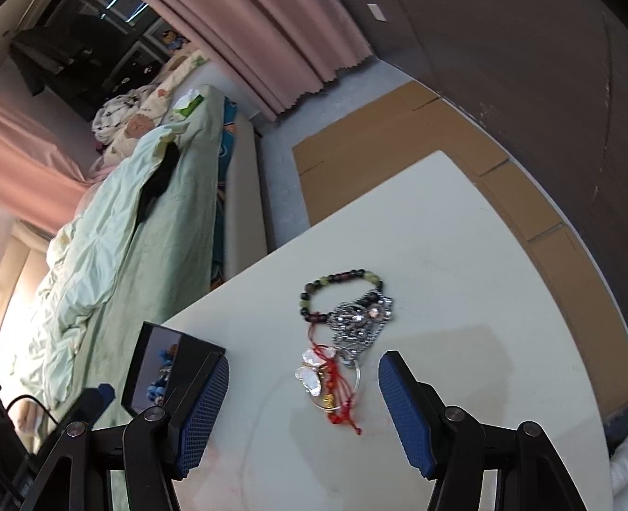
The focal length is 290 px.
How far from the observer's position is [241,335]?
0.28 meters

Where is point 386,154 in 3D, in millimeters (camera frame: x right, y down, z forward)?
(251, -355, 941)

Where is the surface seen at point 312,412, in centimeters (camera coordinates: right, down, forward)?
(0.0, 12.3, 20.3)

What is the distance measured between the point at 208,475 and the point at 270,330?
0.561 feet

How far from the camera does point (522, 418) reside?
11.9 centimetres

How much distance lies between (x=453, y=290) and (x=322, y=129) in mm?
1217

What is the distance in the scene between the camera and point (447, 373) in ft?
0.54

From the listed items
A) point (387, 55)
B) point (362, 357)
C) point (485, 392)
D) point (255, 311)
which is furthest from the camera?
point (387, 55)

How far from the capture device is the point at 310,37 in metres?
1.15

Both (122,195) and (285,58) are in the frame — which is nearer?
(122,195)

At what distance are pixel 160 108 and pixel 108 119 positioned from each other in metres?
0.47

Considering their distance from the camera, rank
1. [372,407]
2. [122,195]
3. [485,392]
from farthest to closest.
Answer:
[122,195] → [372,407] → [485,392]

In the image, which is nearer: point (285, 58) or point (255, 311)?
point (255, 311)

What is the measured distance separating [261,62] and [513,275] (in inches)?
58.79

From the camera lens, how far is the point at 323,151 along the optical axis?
3.777ft

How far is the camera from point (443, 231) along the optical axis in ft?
0.70

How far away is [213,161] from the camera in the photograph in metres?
0.85

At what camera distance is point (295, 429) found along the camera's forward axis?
202mm

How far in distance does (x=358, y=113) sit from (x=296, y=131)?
0.35 meters

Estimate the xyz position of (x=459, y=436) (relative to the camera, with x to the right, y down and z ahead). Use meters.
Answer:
(0.041, 0.048, 0.060)

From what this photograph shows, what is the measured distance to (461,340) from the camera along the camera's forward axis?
16.9cm

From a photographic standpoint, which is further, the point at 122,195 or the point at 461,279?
the point at 122,195

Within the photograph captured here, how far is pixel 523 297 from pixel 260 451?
9.52 inches
